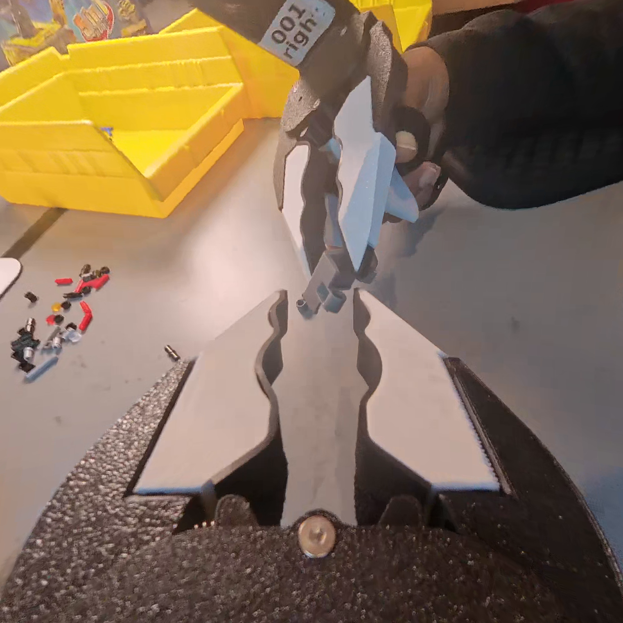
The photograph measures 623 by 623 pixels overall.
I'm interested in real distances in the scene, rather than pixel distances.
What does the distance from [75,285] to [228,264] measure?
0.15 metres

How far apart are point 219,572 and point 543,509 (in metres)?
0.06

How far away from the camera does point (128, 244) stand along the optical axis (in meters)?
0.35

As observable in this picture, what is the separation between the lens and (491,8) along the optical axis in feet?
1.67

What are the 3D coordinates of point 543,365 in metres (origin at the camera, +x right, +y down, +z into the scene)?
(0.138, 0.033, 0.187)

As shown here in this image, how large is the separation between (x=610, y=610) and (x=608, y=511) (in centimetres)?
14.2

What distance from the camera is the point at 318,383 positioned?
0.693 ft

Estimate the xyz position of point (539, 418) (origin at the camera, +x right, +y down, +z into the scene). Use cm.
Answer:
(12.4, 5.9, 17.0)

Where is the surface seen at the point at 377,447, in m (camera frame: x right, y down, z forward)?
(0.014, 0.029, 0.069)

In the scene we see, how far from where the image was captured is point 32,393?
255mm

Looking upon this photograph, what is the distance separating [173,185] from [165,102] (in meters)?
0.21

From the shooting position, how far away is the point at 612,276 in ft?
0.70

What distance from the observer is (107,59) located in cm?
46.3

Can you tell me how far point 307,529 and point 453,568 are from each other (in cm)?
2.2

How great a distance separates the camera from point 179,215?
0.37m

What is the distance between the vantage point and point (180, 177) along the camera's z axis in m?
0.35

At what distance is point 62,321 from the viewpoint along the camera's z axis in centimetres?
29.8
